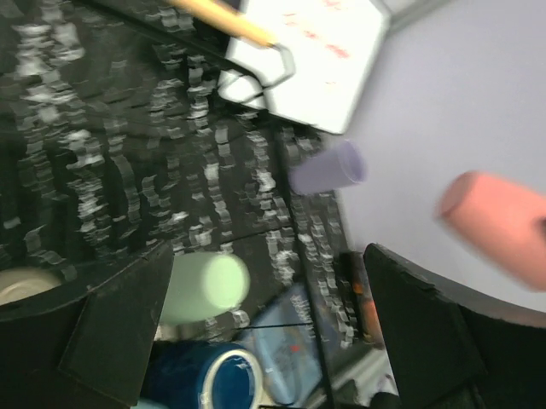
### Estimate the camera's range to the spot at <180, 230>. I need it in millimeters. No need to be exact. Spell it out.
four hundred forty-six millimetres

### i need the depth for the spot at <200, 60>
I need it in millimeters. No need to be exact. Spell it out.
five hundred sixty millimetres

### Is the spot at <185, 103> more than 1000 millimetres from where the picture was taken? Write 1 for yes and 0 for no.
0

